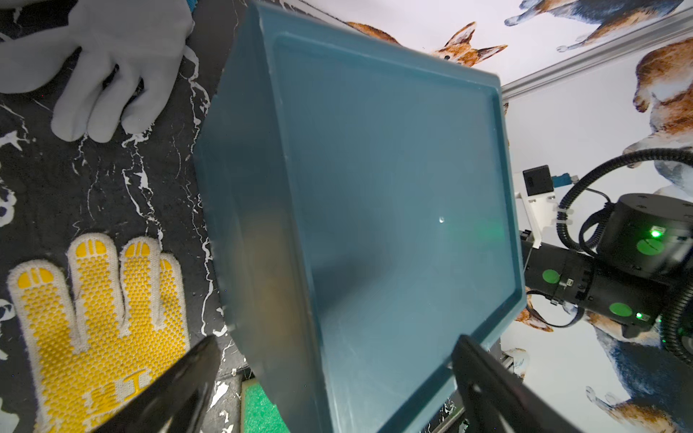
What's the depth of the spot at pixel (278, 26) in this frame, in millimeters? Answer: About 84 millimeters.
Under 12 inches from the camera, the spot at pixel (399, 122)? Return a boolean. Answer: True
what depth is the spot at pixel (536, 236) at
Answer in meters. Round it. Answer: About 0.29 meters.
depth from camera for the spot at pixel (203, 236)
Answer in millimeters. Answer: About 266 millimeters.
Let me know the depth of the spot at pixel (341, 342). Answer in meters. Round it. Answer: About 0.10 meters.
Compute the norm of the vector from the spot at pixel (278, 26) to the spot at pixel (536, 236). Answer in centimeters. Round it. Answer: About 34 centimeters.
